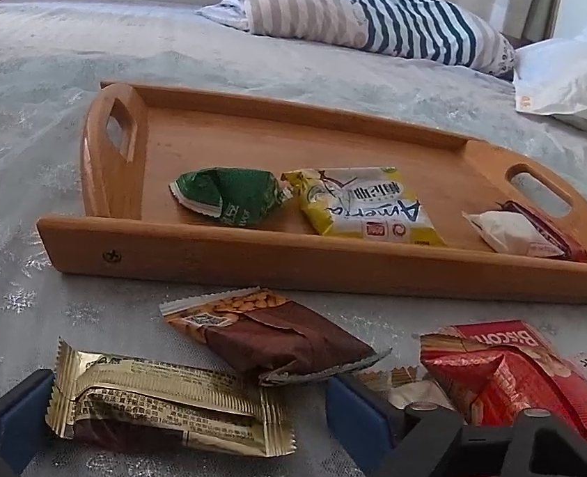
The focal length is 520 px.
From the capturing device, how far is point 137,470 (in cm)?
13.2

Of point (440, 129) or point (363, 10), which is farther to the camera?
point (363, 10)

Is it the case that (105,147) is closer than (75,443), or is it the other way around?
(75,443)

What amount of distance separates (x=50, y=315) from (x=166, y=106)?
27.9 centimetres

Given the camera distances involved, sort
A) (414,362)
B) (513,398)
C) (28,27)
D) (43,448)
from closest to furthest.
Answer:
(43,448)
(513,398)
(414,362)
(28,27)

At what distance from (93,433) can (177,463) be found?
2.6 cm

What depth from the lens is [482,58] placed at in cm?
143.2

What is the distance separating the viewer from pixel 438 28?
1410 mm

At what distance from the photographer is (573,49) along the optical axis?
4.005 ft

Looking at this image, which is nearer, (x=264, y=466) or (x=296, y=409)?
(x=264, y=466)

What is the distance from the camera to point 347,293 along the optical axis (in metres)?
0.243

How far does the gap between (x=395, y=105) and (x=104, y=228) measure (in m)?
0.473

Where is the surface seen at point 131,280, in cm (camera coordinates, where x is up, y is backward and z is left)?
(-1.8, -21.4, 6.9)

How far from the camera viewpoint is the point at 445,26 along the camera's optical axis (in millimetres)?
1421

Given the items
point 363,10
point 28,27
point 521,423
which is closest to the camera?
point 521,423

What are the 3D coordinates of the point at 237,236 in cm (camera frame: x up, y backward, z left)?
(0.1, -21.8, 2.3)

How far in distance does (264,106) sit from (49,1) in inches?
48.88

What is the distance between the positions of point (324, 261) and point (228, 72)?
0.447 meters

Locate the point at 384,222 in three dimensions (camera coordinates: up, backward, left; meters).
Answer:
(0.009, -0.272, -0.048)

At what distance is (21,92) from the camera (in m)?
0.389

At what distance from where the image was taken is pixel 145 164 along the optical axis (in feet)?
1.021

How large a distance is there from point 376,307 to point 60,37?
2.455 feet

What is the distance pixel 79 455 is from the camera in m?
0.130
